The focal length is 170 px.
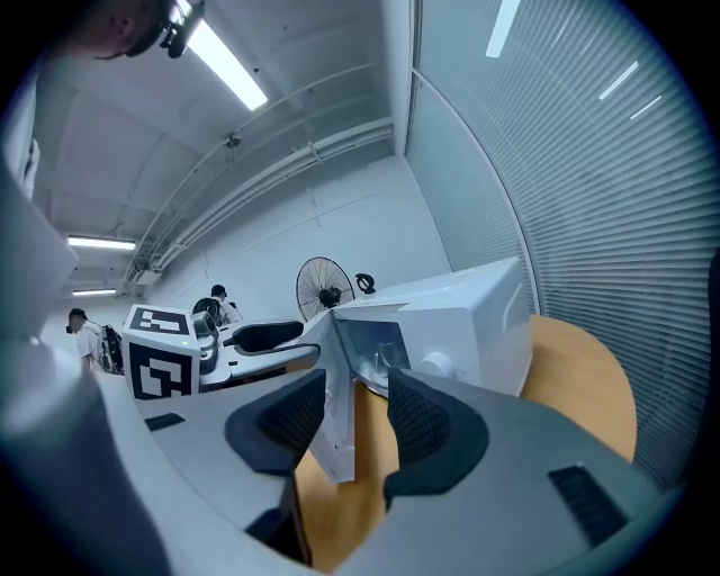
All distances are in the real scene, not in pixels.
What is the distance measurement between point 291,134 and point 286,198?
916mm

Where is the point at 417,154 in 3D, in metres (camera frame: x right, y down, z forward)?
(0.580, -1.245, 1.363)

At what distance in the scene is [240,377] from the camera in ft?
0.426

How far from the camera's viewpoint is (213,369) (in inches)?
4.82

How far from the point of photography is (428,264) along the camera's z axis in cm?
178.9

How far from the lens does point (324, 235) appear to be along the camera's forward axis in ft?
6.923

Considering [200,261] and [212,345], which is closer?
[212,345]

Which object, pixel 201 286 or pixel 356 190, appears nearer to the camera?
pixel 356 190

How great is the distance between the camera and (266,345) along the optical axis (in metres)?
0.206

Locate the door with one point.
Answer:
[334, 423]

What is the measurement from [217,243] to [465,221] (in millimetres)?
3480

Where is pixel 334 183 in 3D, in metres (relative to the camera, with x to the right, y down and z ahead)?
(-0.306, -1.332, 2.074)

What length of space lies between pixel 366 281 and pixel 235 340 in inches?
53.41

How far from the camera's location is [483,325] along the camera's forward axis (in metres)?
0.137

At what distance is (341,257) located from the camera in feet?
6.774

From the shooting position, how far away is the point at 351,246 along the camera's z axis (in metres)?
2.033

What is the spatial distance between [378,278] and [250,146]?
2.360 metres

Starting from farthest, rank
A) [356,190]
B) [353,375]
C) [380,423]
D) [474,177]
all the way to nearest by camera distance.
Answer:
[356,190] > [474,177] > [353,375] > [380,423]
